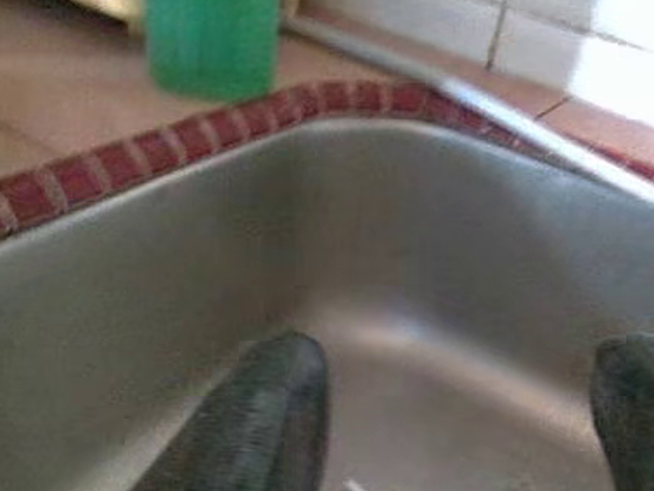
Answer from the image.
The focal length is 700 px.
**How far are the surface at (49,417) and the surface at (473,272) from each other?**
0.221 m

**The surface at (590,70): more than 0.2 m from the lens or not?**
yes

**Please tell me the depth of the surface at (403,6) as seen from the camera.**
0.445 m

